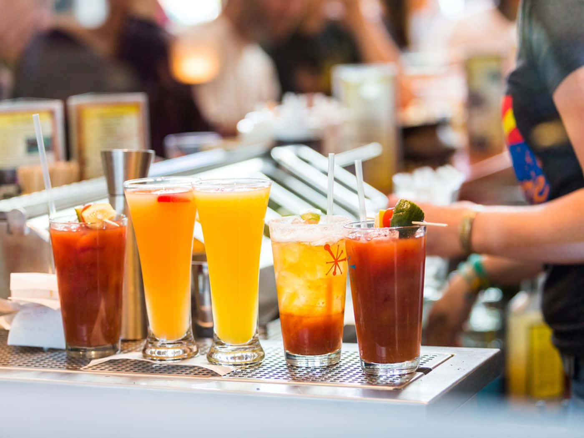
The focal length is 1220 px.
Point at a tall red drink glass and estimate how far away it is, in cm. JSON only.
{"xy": [387, 295], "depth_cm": 120.4}
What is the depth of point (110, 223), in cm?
132.1
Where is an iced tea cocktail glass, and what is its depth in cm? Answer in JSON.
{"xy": [233, 262], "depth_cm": 126.6}
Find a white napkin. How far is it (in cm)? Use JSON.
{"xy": [185, 362], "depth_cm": 130.2}
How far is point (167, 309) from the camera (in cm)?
131.0
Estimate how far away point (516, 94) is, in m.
1.54
